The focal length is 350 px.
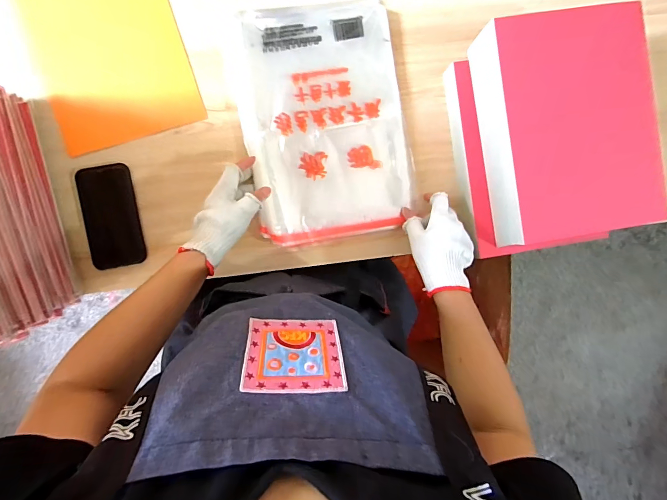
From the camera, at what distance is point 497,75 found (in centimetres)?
45.7

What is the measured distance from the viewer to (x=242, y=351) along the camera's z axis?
293mm

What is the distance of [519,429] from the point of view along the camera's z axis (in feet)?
1.302

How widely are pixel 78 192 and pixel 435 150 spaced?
0.548m

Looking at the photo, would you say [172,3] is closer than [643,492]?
Yes

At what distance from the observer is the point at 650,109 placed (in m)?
0.474

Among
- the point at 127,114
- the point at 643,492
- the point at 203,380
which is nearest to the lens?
the point at 203,380

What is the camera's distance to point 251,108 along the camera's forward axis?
20.45 inches

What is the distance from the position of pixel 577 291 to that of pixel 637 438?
28.47 inches

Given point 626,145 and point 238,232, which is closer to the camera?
point 238,232

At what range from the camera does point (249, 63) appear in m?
0.514

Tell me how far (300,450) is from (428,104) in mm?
515

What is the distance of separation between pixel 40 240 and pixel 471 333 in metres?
0.565

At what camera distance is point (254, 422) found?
239 mm

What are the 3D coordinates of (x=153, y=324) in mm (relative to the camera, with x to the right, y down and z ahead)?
(-199, 82, 389)

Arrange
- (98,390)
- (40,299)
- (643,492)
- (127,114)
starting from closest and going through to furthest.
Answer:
1. (98,390)
2. (40,299)
3. (127,114)
4. (643,492)

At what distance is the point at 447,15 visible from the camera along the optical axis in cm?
56.8

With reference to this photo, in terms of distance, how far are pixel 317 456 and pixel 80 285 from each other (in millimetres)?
471

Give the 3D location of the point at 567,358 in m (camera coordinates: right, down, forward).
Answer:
(0.989, 0.456, 1.516)

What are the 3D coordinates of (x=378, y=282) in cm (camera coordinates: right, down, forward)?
(7.6, 5.3, 60.1)

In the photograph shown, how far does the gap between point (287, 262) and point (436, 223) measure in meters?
0.233

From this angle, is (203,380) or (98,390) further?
(98,390)

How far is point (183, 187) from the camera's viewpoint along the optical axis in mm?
540
